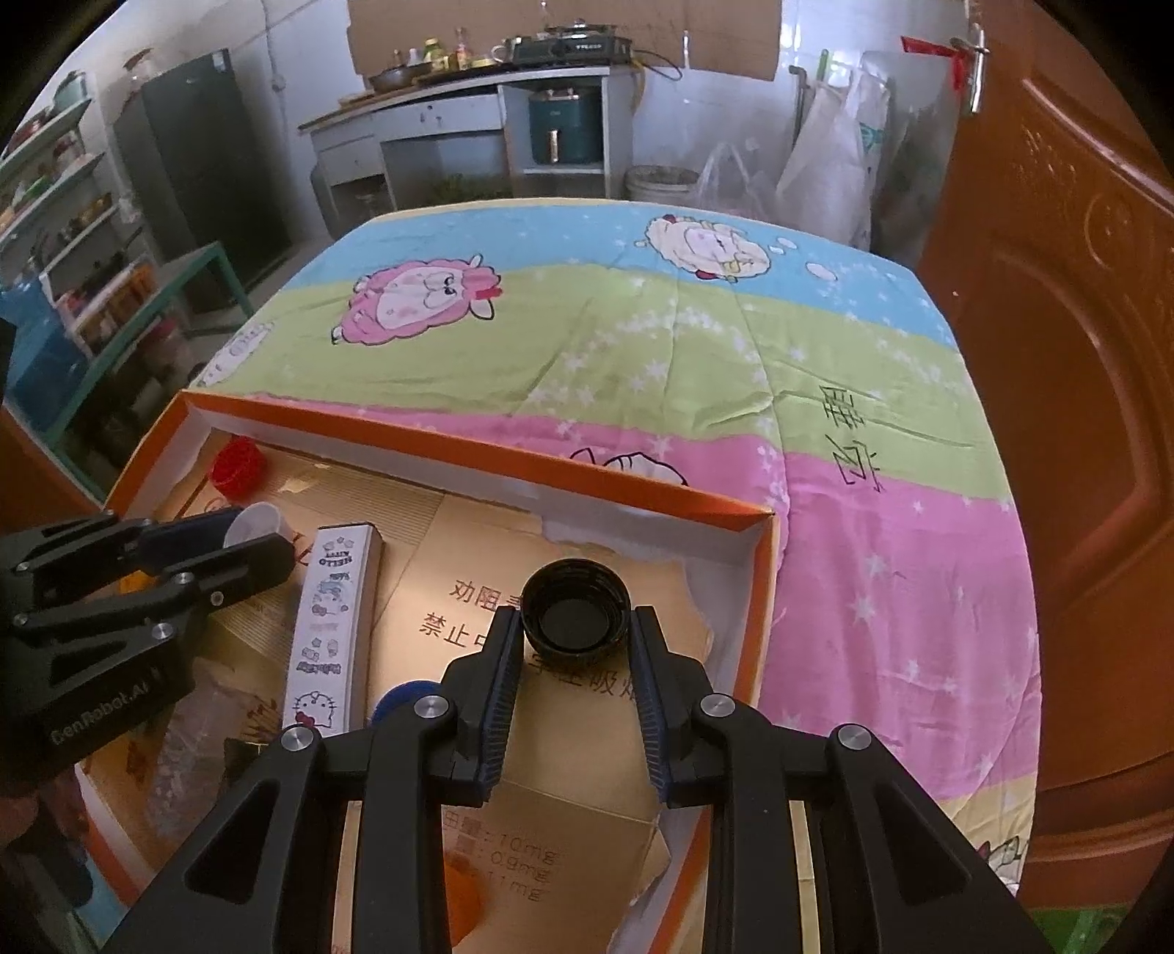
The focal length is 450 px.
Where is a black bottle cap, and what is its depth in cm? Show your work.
Location: (577, 607)
Endpoints: (546, 565), (603, 656)
Size in pixels = √((603 - 546)² + (656 - 565)²) = 107 px
Physical size ≈ 3.0 cm
Depth = focal length × physical size / size in pixels = 450 × 3.0 / 107 = 12.6 cm
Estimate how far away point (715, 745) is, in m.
0.069
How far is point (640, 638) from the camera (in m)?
0.103
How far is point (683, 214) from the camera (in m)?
0.306
